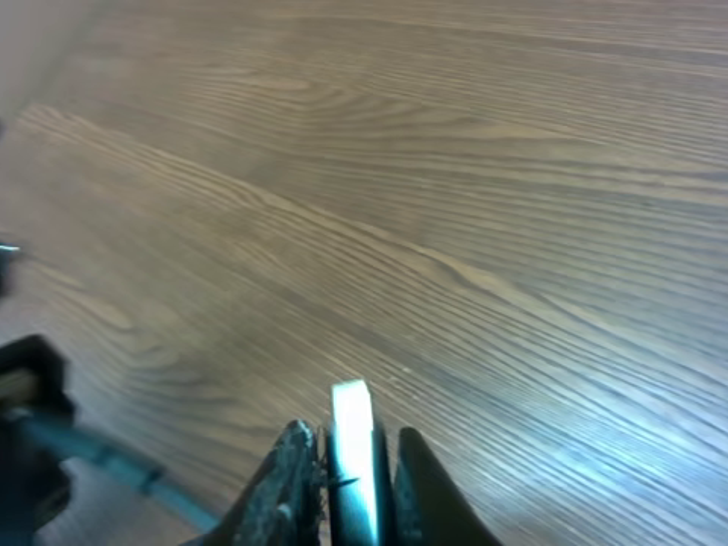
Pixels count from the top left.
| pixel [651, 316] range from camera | 28 cm |
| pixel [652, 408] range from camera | 26 cm |
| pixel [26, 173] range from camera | 62 cm |
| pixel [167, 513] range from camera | 35 cm |
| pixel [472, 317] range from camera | 32 cm |
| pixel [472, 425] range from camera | 30 cm |
